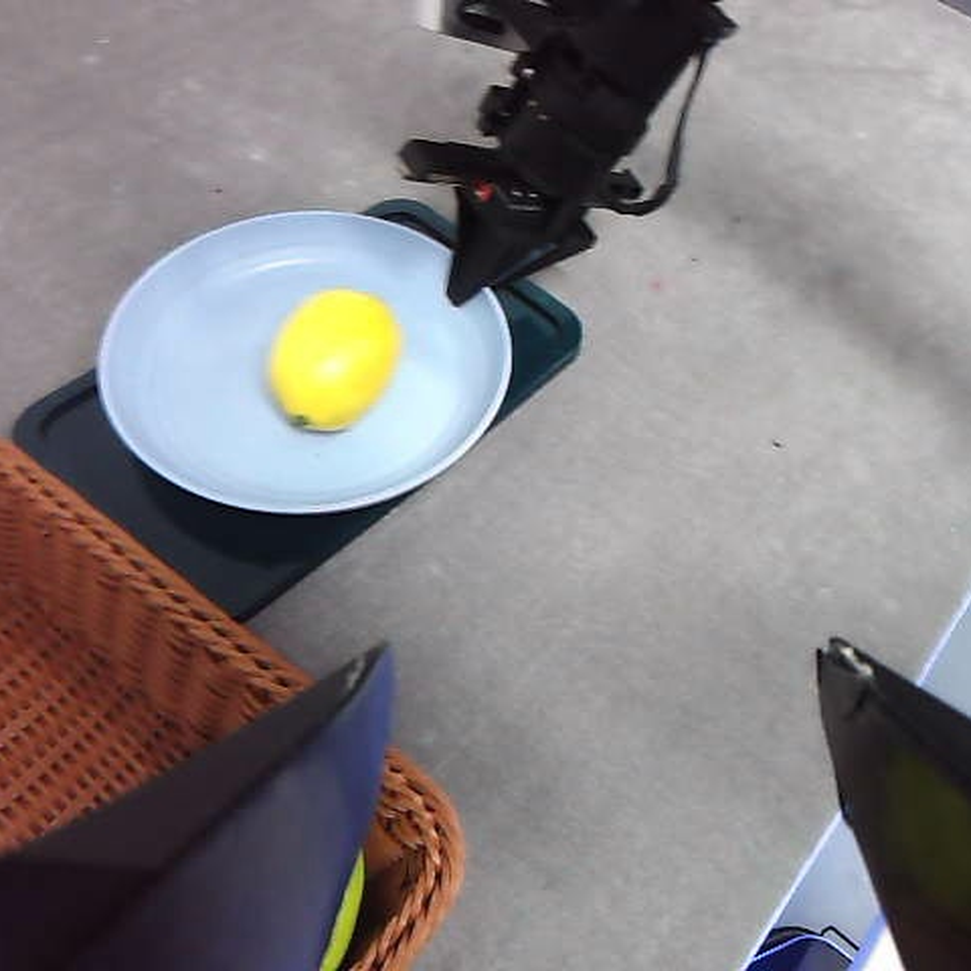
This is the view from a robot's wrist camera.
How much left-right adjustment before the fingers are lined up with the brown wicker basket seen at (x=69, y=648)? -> Something like 227 millimeters left.
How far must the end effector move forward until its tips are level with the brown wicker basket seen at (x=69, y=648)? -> Roughly 226 millimeters.
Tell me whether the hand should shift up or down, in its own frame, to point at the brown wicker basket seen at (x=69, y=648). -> The gripper should go down.
